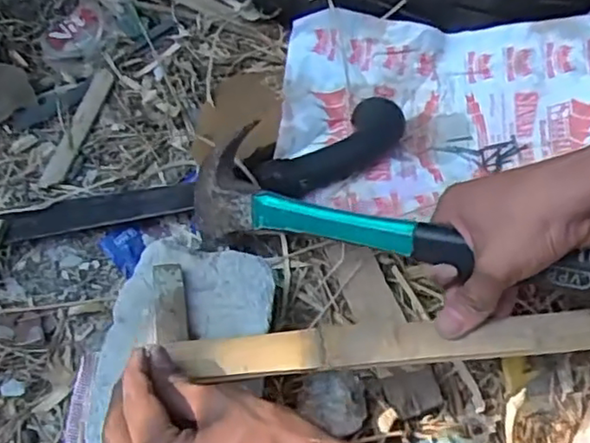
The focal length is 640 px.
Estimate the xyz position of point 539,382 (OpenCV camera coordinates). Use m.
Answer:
(0.168, 0.111, 0.442)

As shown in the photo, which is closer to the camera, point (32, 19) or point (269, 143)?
point (269, 143)

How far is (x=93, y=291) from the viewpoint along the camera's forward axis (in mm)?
509

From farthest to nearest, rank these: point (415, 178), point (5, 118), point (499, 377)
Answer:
1. point (5, 118)
2. point (415, 178)
3. point (499, 377)

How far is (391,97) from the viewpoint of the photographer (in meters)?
0.566

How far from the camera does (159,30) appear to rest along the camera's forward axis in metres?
0.667

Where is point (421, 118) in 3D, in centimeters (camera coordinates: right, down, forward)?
(11.0, -9.0, 56.2)

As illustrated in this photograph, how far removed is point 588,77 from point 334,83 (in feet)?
0.699

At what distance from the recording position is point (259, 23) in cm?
64.4

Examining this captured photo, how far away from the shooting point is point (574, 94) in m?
0.550

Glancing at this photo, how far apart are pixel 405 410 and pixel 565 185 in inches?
7.19

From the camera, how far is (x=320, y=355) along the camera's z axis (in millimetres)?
382

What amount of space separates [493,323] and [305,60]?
275 millimetres

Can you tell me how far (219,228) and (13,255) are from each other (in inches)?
7.11

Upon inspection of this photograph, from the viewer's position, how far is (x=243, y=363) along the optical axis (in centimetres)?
37.7

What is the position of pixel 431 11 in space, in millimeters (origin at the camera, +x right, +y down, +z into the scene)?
(120, -184, 569)

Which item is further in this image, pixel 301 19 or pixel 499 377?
pixel 301 19

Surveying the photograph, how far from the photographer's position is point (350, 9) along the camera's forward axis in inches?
22.13

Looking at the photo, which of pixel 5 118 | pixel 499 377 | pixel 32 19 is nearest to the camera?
pixel 499 377

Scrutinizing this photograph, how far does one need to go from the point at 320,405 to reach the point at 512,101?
1.034 ft

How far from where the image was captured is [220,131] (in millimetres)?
544

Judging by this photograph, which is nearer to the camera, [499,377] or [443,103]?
[499,377]
